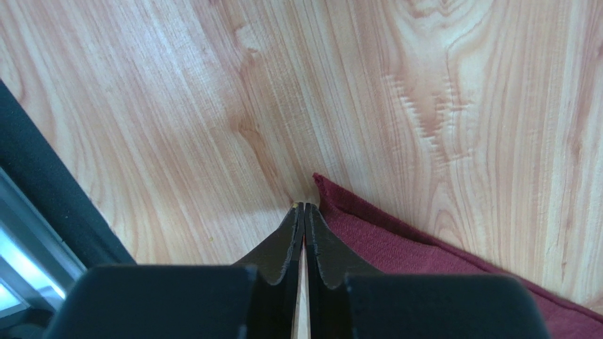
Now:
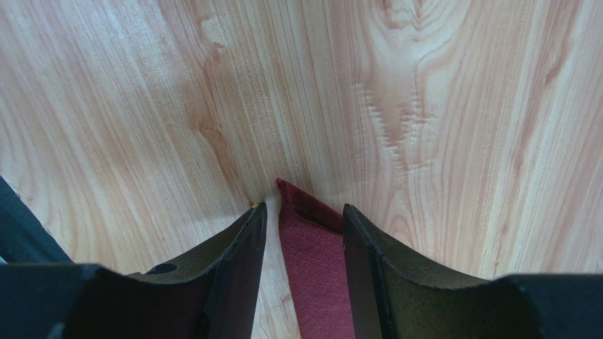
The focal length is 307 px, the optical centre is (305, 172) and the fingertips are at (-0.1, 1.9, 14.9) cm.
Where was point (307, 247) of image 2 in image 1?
[348, 243]
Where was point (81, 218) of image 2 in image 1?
[140, 219]
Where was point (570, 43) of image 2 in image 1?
out of view
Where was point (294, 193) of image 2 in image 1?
[332, 188]
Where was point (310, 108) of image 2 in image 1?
[342, 103]
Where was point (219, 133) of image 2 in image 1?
[257, 133]
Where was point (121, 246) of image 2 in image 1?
[175, 245]
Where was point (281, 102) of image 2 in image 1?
[313, 99]
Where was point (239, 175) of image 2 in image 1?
[278, 173]
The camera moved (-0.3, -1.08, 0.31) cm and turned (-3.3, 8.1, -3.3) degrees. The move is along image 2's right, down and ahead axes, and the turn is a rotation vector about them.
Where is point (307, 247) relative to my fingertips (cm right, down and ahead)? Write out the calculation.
In image 1: (348, 243)
Lens distortion: small
Without the rotation = (348, 243) rotated by (3.3, -8.1, 3.3) degrees = (301, 225)
Disparity in y = 225 − 247 = -22 px
Pixels from centre = 225 − 172 = 53 px
Depth = (focal length × move down − pixels from centre × move ahead) / disparity = (307 × (-1.08) − 53 × 0.31) / (-22) = (-331.56 − 16.43) / (-22) = -347.99 / (-22) = 15.8 cm
Right of the camera = (x − centre x) × depth / focal length = (307 − 305) × 15.8 / 307 = 0.1 cm
Down from the camera = (y − centre y) × depth / focal length = (247 − 172) × 15.8 / 307 = 3.9 cm
Offset = (right, down, depth) − fingertips = (0.1, 3.9, 15.8) − (-0.1, 1.9, 14.9) = (0.2, 2.0, 0.9) cm
Between the fingers? no
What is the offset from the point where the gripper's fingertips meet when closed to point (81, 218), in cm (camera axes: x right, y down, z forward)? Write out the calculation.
In image 1: (140, 219)
Lens distortion: small
Without the rotation = (140, 219) rotated by (3.3, -8.1, 3.3) degrees = (78, 193)
Disparity in y = 193 − 218 = -25 px
Pixels from centre = 193 − 172 = 21 px
Depth = (focal length × move down − pixels from centre × move ahead) / disparity = (307 × (-1.08) − 21 × 0.31) / (-25) = (-331.56 − 6.51) / (-25) = -338.07 / (-25) = 13.5 cm
Right of the camera ≈ -10.0 cm
Down from the camera ≈ 2.1 cm
Offset = (right, down, depth) − fingertips = (-10.0, 2.1, 13.5) − (-0.1, 1.9, 14.9) = (-9.9, 0.2, -1.4) cm
Between the fingers? no
